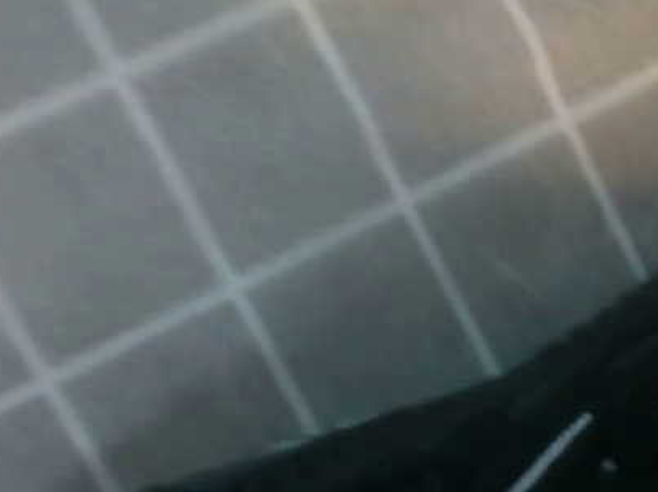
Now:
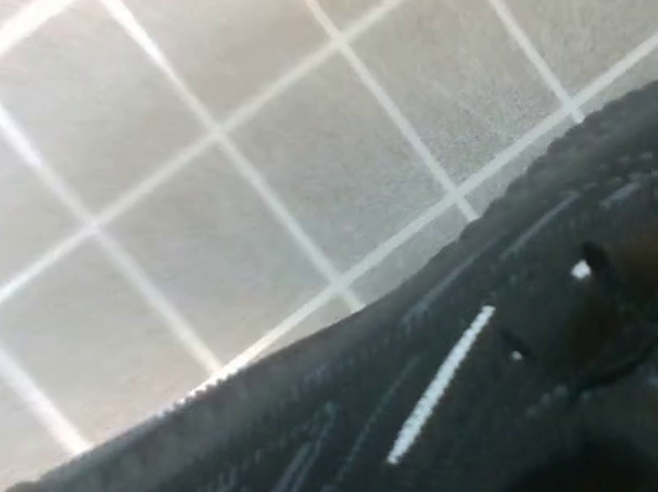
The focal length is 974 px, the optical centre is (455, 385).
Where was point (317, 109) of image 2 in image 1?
[364, 280]
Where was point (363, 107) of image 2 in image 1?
[419, 286]
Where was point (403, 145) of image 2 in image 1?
[461, 337]
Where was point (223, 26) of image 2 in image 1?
[265, 163]
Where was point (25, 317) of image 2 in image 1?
out of view
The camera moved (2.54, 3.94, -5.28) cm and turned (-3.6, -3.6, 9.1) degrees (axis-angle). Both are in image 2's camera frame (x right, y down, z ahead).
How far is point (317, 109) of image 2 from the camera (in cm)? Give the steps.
In image 1: (364, 280)
Lens distortion: small
Corrected for the turn = (364, 280) rotated by (3.6, 3.6, -9.1) degrees = (404, 229)
Shift in y = 229 - 109 = 120 px
Pixels from centre = 229 - 385 = -156 px
Depth = (focal length * move down - pixels from centre * move ahead) / shift = (974 * 3.94 - (-156) * (-5.28)) / 120 = (3837.56 - 823.68) / 120 = 3013.88 / 120 = 25.1 cm
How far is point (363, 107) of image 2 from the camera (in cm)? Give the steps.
In image 1: (419, 286)
Lens distortion: small
Corrected for the turn = (419, 286) rotated by (3.6, 3.6, -9.1) degrees = (460, 226)
Shift in y = 226 - 107 = 119 px
Pixels from centre = 226 - 385 = -159 px
Depth = (focal length * move down - pixels from centre * move ahead) / shift = (974 * 3.94 - (-159) * (-5.28)) / 119 = (3837.56 - 839.52) / 119 = 2998.04 / 119 = 25.2 cm
